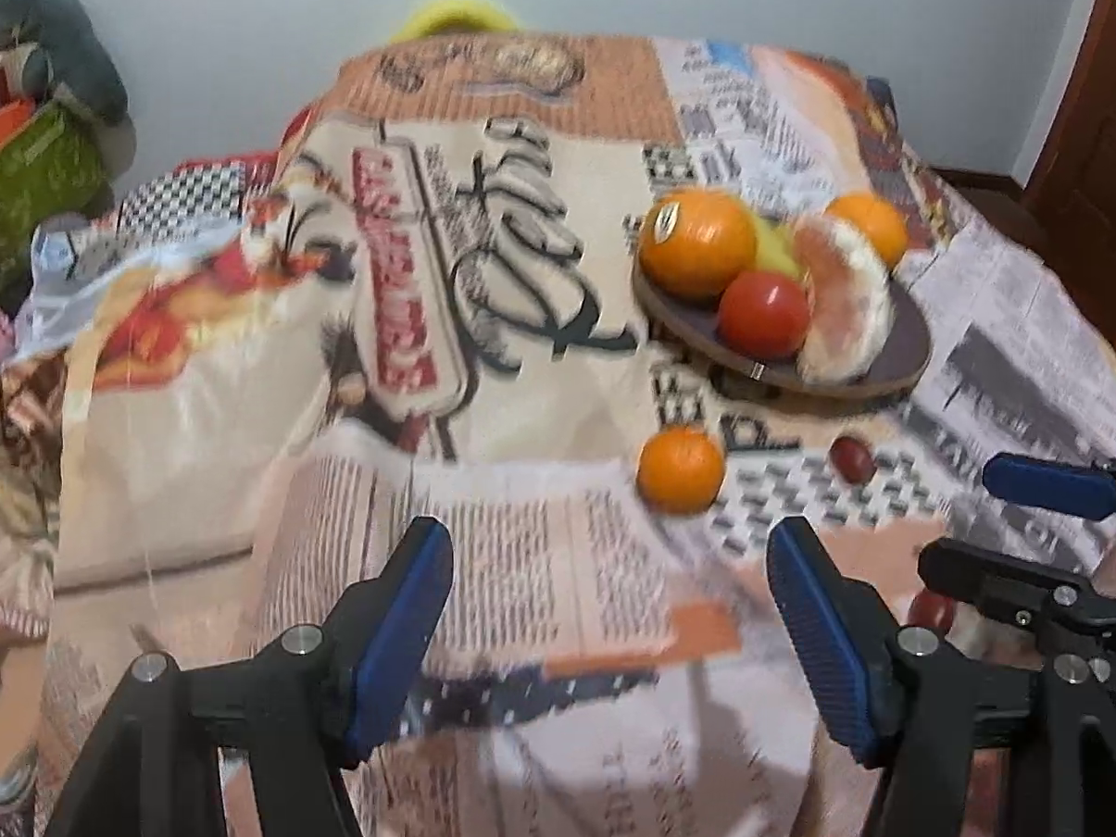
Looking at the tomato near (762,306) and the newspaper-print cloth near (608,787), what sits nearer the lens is the newspaper-print cloth.
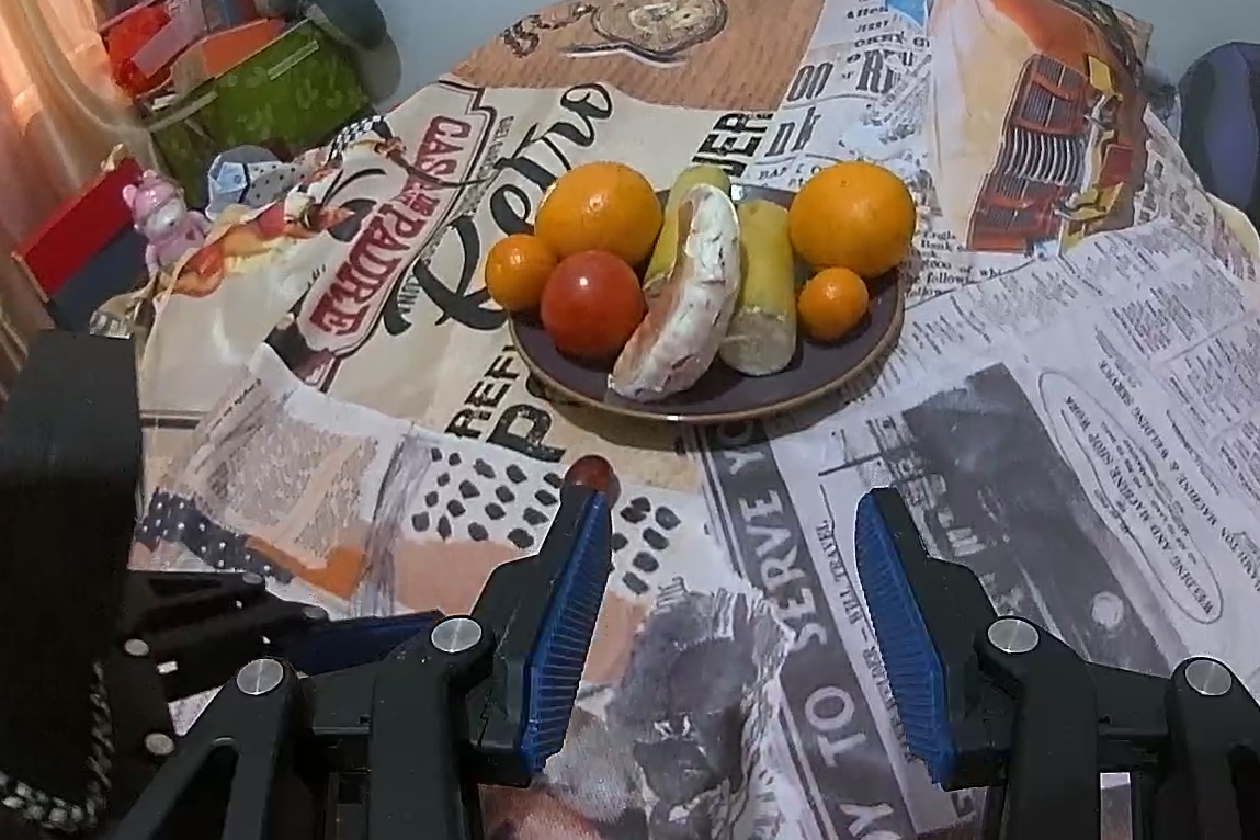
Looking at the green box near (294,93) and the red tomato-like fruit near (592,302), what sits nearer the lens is the red tomato-like fruit.
